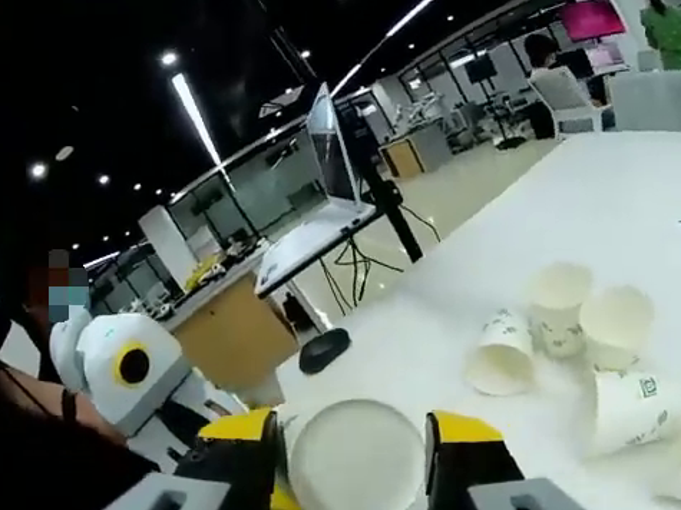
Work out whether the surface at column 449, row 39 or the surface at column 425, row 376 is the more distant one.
the surface at column 449, row 39

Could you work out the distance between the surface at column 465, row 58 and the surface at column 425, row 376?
5.47 m

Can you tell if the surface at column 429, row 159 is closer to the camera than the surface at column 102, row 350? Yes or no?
no

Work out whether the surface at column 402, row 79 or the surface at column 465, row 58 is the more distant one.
the surface at column 402, row 79

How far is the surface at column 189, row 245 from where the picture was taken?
4.74 m

